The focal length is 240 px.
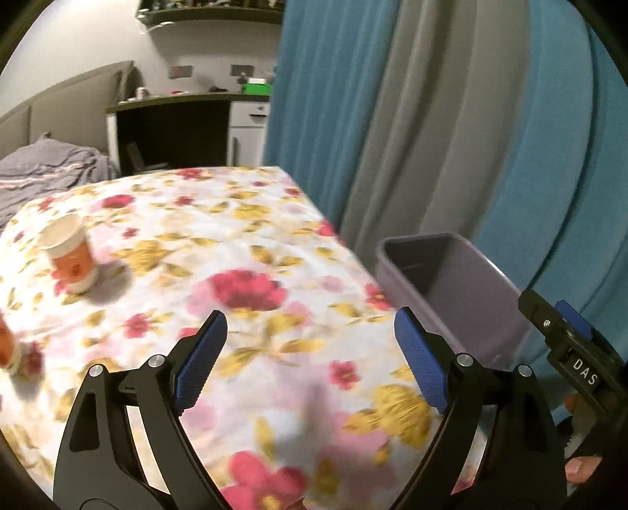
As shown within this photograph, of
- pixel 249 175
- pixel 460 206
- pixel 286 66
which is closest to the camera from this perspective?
pixel 460 206

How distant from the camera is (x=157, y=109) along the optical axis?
104.8cm

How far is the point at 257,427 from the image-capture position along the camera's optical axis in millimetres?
145

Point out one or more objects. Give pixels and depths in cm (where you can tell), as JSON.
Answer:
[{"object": "orange-and-white paper cup", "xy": [72, 254]}, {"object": "table", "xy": [243, 251], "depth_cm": 30.6}, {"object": "bin", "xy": [451, 290], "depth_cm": 40.9}, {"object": "grey blanket", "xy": [46, 164]}, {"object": "desk", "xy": [176, 130], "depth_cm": 117.0}]

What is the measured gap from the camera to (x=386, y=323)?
25.4 cm

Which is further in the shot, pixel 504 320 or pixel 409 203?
pixel 409 203

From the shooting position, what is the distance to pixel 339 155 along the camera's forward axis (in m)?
0.56

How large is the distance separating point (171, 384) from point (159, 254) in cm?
26.0

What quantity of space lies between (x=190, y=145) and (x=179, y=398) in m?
1.53

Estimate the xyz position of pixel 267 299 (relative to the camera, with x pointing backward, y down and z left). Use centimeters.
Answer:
(-25.4, 5.3, 4.7)

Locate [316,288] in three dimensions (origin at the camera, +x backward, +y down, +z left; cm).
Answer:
(-27.9, 4.5, -0.6)

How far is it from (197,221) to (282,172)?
285 millimetres

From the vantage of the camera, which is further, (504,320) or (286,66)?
(286,66)

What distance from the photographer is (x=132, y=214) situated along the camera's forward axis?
1.063ft

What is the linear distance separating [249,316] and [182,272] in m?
0.10

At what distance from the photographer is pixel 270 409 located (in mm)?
159

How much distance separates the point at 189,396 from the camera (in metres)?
0.07

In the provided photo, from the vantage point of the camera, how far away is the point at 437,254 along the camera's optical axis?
39.3cm
